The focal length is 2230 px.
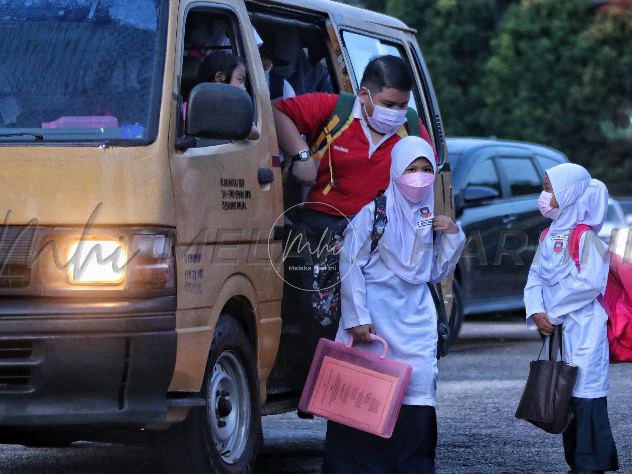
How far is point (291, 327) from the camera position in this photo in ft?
37.5

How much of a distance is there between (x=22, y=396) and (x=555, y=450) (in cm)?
484

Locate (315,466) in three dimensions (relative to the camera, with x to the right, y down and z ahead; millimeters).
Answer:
(-1, 1203, 11687)

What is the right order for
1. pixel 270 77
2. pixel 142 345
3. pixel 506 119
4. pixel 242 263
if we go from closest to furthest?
pixel 142 345 → pixel 242 263 → pixel 270 77 → pixel 506 119

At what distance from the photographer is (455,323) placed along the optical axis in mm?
20064

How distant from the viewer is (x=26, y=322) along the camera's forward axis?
8.20 m

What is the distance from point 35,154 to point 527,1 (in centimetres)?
7104

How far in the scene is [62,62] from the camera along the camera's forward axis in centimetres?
929

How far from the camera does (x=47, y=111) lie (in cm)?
908

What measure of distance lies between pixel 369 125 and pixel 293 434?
130 inches

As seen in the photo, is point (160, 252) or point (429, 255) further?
point (429, 255)

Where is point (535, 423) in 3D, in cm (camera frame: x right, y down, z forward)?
(104, 88, 1056)

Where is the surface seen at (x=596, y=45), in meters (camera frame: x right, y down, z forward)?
(9.15, -6.25, 72.89)

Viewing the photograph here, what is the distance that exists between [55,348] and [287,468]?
3.49m

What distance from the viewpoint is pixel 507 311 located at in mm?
29222

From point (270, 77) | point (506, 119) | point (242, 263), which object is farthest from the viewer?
point (506, 119)

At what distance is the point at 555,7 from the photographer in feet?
254

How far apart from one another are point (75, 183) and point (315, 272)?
102 inches

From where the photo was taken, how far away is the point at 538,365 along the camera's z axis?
10.7m

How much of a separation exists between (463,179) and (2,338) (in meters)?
14.0

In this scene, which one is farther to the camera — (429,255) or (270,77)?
(270,77)

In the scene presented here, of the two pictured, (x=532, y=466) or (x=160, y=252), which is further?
(x=532, y=466)

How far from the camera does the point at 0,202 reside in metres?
8.53
